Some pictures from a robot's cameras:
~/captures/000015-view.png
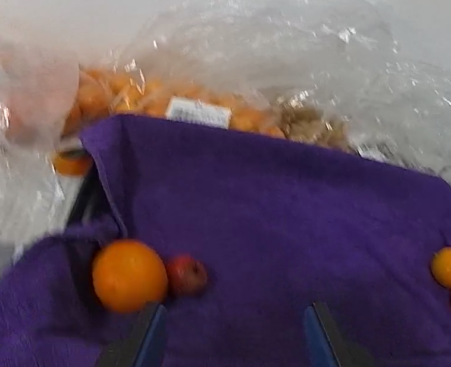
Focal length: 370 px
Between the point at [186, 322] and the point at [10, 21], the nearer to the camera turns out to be the point at [186, 322].
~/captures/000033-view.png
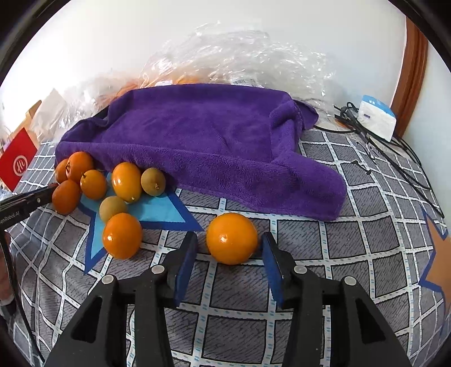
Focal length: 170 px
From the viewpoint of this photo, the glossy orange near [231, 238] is 10.2 cm away.
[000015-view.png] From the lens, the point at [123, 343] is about 8.8 cm away.
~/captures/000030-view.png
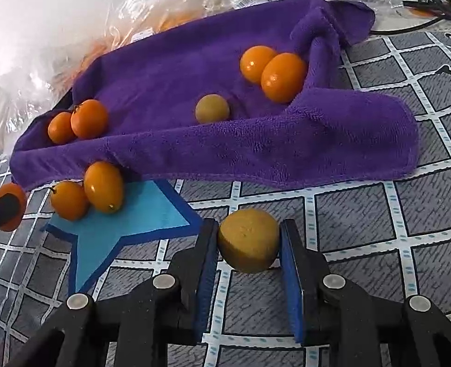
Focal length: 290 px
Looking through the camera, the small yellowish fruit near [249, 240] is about 10.8 cm away.
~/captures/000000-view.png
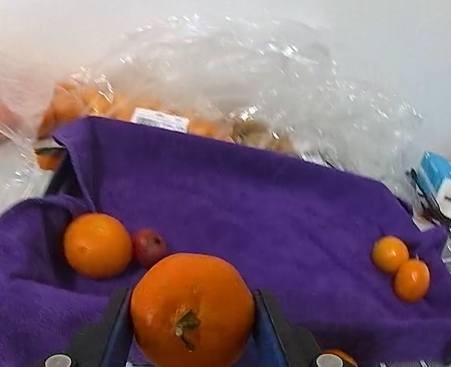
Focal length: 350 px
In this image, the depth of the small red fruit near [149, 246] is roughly 20.4 cm.
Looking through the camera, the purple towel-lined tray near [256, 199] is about 32.4 cm away.
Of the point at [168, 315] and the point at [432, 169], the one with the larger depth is the point at [432, 169].
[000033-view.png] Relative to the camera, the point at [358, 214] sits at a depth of 13.0 cm.
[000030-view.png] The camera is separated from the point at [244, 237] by 10.9 cm.
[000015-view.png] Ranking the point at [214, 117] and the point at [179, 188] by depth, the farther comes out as the point at [214, 117].
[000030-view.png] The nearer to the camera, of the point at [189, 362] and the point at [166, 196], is the point at [189, 362].
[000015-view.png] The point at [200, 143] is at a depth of 29.7 cm.
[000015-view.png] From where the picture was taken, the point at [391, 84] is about 37.8 cm away.
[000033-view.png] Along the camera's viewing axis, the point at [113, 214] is 12.1 cm out.
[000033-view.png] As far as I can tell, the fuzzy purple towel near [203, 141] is 19.9 cm from the camera.
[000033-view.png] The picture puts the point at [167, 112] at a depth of 26.1 cm.
